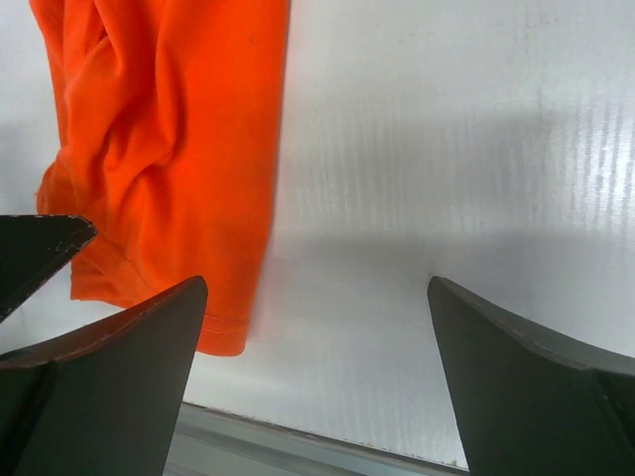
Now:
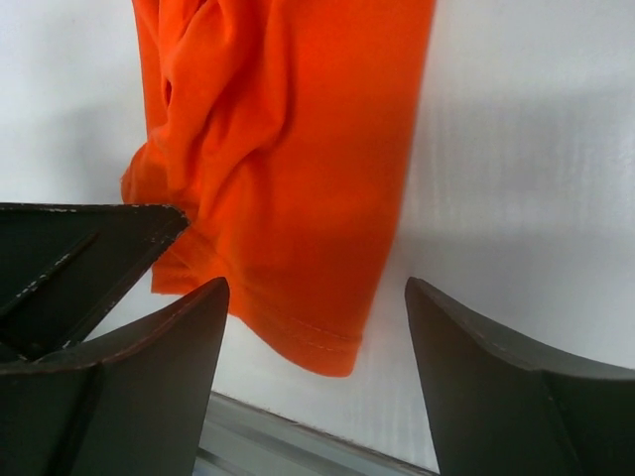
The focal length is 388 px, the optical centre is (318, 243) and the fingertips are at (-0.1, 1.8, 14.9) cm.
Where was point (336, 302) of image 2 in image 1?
[224, 292]
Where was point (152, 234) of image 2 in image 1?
[57, 243]
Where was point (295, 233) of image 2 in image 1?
[192, 237]
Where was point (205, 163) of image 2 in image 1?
[107, 178]
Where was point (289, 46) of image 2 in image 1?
[176, 77]
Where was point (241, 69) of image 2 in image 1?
[135, 97]
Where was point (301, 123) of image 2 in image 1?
[191, 142]
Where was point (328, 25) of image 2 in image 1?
[208, 60]
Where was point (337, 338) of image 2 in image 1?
[223, 322]
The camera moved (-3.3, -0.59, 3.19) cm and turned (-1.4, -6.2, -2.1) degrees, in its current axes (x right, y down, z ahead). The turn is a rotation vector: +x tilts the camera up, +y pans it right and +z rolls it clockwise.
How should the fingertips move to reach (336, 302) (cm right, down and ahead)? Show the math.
In image 1: (224, 292)
Lens distortion: small
With the camera's turn undone = (224, 292) rotated by (1.4, 6.2, 2.1) degrees = (266, 279)
Shift in x = 266 - 336 = -70 px
Pixels from centre = 266 - 318 = -52 px
Depth = (focal length · move right - pixels from centre · move ahead) / shift = (388 · (-3.3) - (-52) · 3.19) / (-70) = (-1280.4 - (-165.88)) / (-70) = -1114.52 / (-70) = 15.9 cm
Right of the camera = (x - centre x) · depth / focal length = (336 - 318) · 15.9 / 388 = 0.7 cm
Down from the camera = (y - centre y) · depth / focal length = (302 - 243) · 15.9 / 388 = 2.4 cm
From the fingertips = (right, down, depth) - fingertips = (0.7, 2.4, 15.9) - (-0.1, 1.8, 14.9) = (0.8, 0.6, 1.0) cm
Would closing now pinch that exact spot? maybe
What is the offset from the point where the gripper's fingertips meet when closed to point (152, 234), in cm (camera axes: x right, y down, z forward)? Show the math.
In image 1: (57, 243)
Lens distortion: small
With the camera's turn undone = (57, 243) rotated by (1.4, 6.2, 2.1) degrees = (114, 226)
Shift in x = 114 - 152 = -38 px
Pixels from centre = 114 - 318 = -204 px
Depth = (focal length · move right - pixels from centre · move ahead) / shift = (388 · (-3.3) - (-204) · 3.19) / (-38) = (-1280.4 - (-650.76)) / (-38) = -629.64 / (-38) = 16.6 cm
Right of the camera = (x - centre x) · depth / focal length = (152 - 318) · 16.6 / 388 = -7.1 cm
Down from the camera = (y - centre y) · depth / focal length = (234 - 243) · 16.6 / 388 = -0.4 cm
From the fingertips = (right, down, depth) - fingertips = (-7.1, -0.4, 16.6) - (-0.1, 1.8, 14.9) = (-7.0, -2.2, 1.7) cm
Would closing now pinch that exact spot? no
